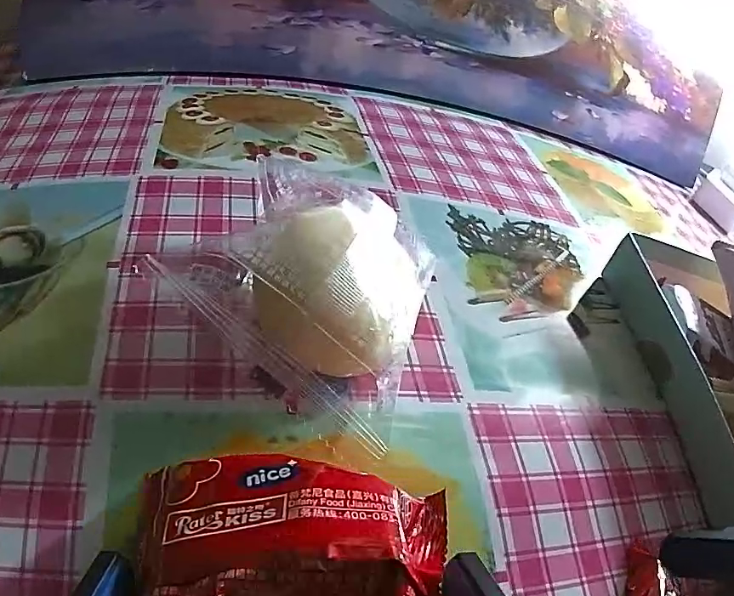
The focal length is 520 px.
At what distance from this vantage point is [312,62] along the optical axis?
344 millimetres

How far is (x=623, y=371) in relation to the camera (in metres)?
0.219

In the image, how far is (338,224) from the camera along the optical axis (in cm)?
16.4

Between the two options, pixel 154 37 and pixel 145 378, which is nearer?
pixel 145 378

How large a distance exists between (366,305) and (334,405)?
1.36 inches

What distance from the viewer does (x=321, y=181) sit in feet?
0.828

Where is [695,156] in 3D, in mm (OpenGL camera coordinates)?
(329, 161, -438)

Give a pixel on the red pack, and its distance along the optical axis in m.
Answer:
(287, 589), 0.083 m

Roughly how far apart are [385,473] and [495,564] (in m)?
0.044

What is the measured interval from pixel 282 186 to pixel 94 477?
0.160m

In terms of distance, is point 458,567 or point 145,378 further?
point 145,378

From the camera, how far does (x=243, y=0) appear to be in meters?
0.309

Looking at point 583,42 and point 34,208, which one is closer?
point 34,208

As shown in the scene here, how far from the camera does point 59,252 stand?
0.182 metres

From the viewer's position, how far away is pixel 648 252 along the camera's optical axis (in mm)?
259

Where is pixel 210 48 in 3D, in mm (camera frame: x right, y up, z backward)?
(-97, 178, -321)

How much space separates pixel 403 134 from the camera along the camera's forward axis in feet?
1.045

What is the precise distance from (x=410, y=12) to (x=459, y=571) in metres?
0.357
